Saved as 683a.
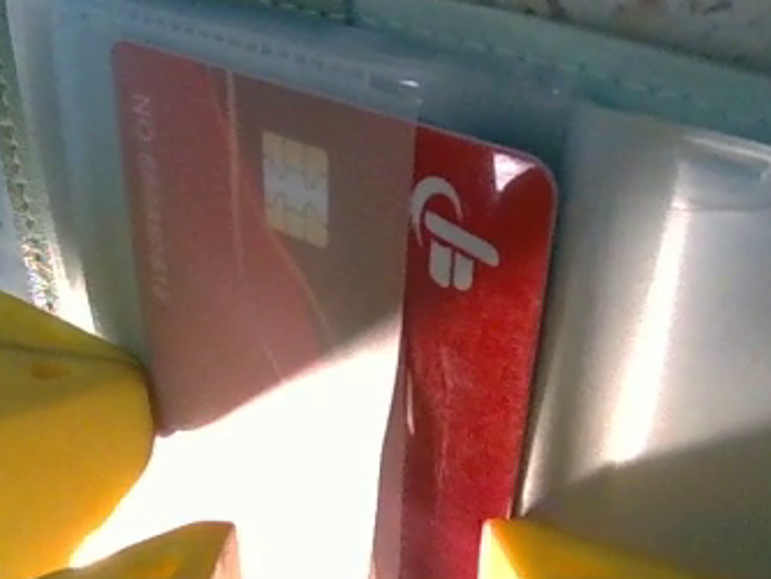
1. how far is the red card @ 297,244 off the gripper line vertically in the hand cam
According to the wrist camera, the red card @ 297,244 sits relative to the claw's center line at 0.026 metres up.
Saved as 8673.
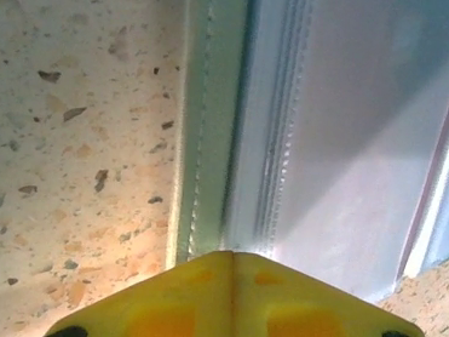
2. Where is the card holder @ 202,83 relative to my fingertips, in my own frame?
The end effector reaches the card holder @ 202,83 with its fingertips after moving 0.005 metres left, 0.039 metres up and 0.007 metres forward.
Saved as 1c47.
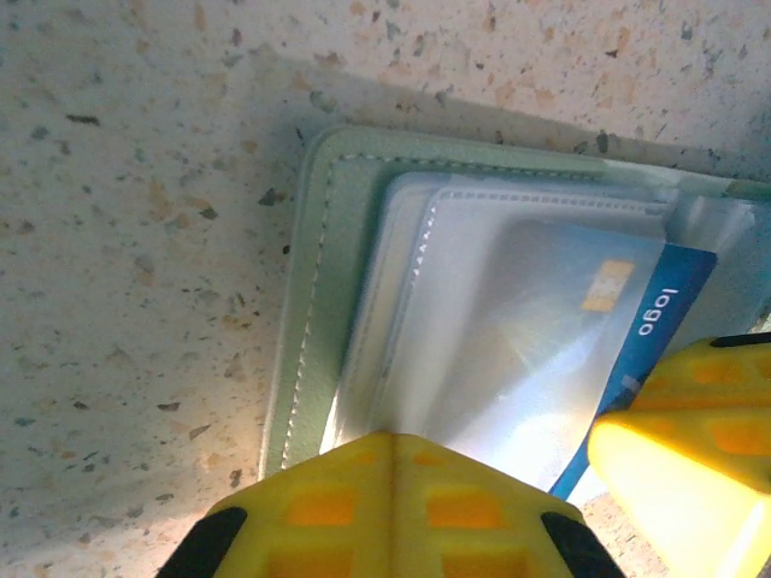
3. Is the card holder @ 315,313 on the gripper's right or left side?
Relative to the gripper, the card holder @ 315,313 is on the left.
